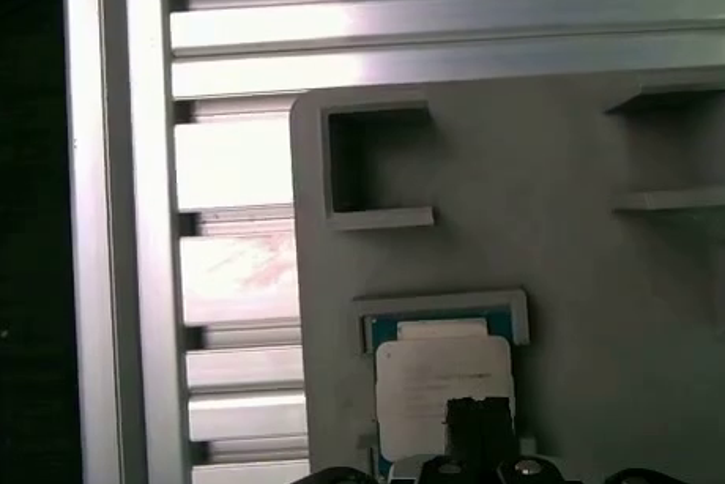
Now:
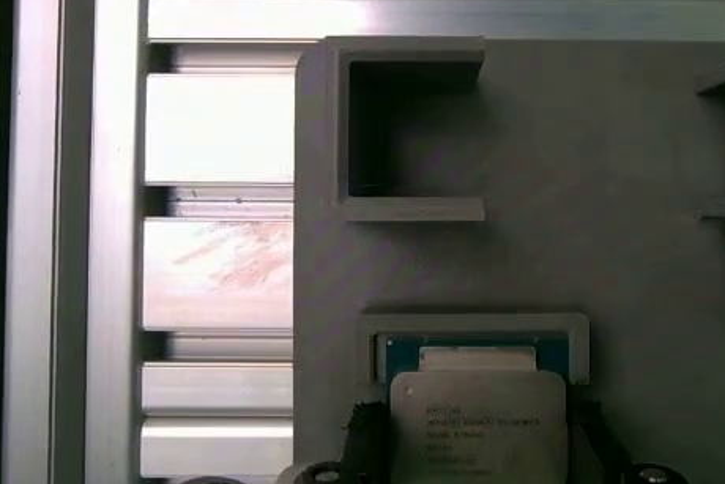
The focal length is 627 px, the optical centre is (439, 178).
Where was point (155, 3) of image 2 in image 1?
[176, 69]
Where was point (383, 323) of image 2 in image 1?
[368, 308]
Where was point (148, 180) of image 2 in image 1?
[180, 209]
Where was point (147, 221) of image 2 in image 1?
[182, 241]
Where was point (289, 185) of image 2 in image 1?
[290, 205]
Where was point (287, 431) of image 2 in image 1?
[301, 398]
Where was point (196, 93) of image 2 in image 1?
[214, 138]
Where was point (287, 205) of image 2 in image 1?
[290, 221]
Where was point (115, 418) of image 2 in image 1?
[168, 398]
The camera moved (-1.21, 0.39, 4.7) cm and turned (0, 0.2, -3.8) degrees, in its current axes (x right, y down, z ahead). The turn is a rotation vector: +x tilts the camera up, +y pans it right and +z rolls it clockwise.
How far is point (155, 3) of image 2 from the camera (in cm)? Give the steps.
Match in image 1: (176, 69)
Lens distortion: small
With the camera's turn undone = (176, 69) rotated by (0, -0.2, 3.8) degrees = (181, 52)
Shift in y = 52 − 3 = 49 px
Pixels from centre = 52 − 178 = -126 px
Depth = (focal length × move down − pixels from centre × move ahead) / shift = (627 × 0.39 − (-126) × 4.7) / 49 = (244.53 − (-592.2)) / 49 = 836.73 / 49 = 17.1 cm
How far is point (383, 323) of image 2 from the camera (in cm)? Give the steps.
Match in image 1: (368, 308)
Lens distortion: small
With the camera's turn undone = (368, 308) rotated by (0, -0.2, 3.8) degrees = (357, 303)
Shift in x = 357 − 383 = -26 px
Pixels from centre = 357 − 439 = -82 px
Depth = (focal length × move right − pixels from centre × move ahead) / shift = (627 × (-1.21) − (-82) × 4.7) / (-26) = (-758.67 − (-385.4)) / (-26) = -373.27 / (-26) = 14.4 cm
